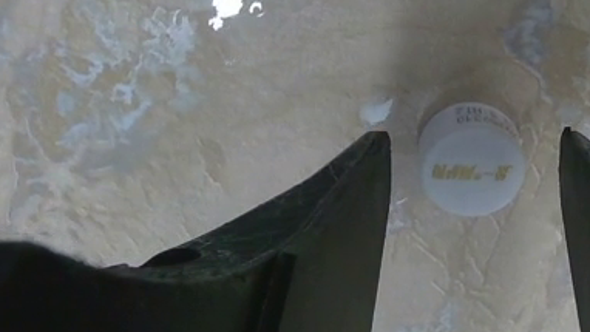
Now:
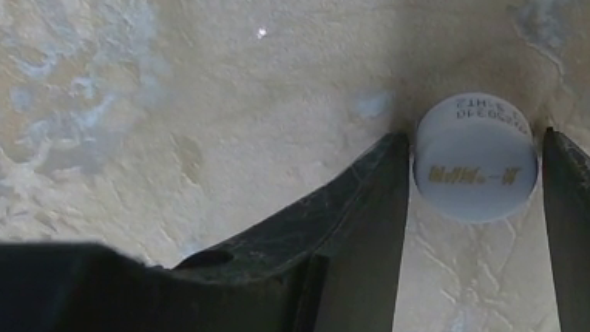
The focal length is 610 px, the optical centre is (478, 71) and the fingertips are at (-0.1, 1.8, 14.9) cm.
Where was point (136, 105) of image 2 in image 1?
[169, 110]
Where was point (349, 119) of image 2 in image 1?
[358, 124]
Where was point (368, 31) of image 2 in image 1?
[378, 47]
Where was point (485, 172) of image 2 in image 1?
[481, 169]
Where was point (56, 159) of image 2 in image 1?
[91, 159]
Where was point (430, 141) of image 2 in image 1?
[433, 143]
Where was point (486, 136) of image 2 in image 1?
[482, 138]
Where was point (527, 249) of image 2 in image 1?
[510, 244]
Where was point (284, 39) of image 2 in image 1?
[306, 53]
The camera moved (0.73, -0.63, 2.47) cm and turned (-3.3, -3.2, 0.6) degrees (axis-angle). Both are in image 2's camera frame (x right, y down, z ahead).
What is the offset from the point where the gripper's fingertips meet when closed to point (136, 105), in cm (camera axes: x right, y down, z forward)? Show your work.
Match in image 1: (169, 110)
Lens distortion: small
Without the rotation = (169, 110) rotated by (3.3, 3.2, -0.6) degrees = (212, 77)
Disparity in x = 212 − 136 = 76 px
Pixels from centre = 212 − 478 = -266 px
Depth = (focal length × move right − pixels from centre × move ahead) / disparity = (610 × 0.73 − (-266) × 2.47) / 76 = (445.3 − (-657.02)) / 76 = 1102.32 / 76 = 14.5 cm
Right of the camera = (x − centre x) × depth / focal length = (136 − 478) × 14.5 / 610 = -8.1 cm
Down from the camera = (y − centre y) × depth / focal length = (105 − 71) × 14.5 / 610 = 0.8 cm
From the fingertips = (right, down, depth) − fingertips = (-8.1, 0.8, 14.5) − (-0.1, 1.8, 14.9) = (-8.0, -1.0, -0.4) cm
Between the fingers? no
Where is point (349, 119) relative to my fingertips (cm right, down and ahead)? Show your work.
Match in image 1: (358, 124)
Lens distortion: small
Without the rotation = (358, 124) rotated by (3.3, 3.2, -0.6) degrees = (394, 89)
Disparity in x = 394 − 349 = 45 px
Pixels from centre = 394 − 478 = -84 px
Depth = (focal length × move right − pixels from centre × move ahead) / disparity = (610 × 0.73 − (-84) × 2.47) / 45 = (445.3 − (-207.48)) / 45 = 652.78 / 45 = 14.5 cm
Right of the camera = (x − centre x) × depth / focal length = (349 − 478) × 14.5 / 610 = -3.1 cm
Down from the camera = (y − centre y) × depth / focal length = (119 − 71) × 14.5 / 610 = 1.1 cm
From the fingertips = (right, down, depth) − fingertips = (-3.1, 1.1, 14.5) − (-0.1, 1.8, 14.9) = (-3.0, -0.7, -0.4) cm
Between the fingers? maybe
